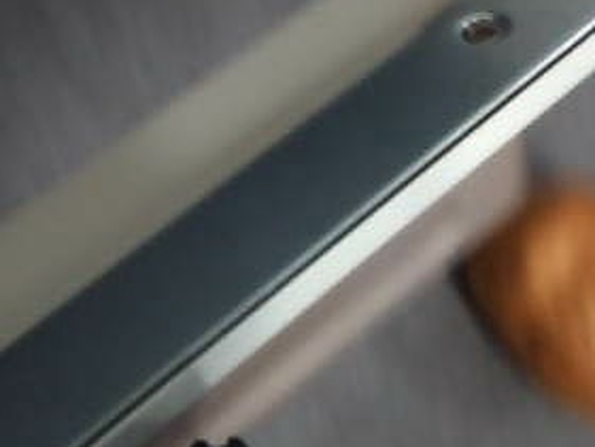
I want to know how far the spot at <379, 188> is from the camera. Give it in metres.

That's 0.134 metres.

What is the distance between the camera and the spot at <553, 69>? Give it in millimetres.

It's roughly 141 millimetres from the lens.

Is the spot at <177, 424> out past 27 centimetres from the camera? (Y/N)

N

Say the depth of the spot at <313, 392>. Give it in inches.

It's 11.7 inches away.

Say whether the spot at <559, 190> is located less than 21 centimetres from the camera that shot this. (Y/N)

N

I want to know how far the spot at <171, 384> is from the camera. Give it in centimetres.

It's roughly 12.3 centimetres from the lens.

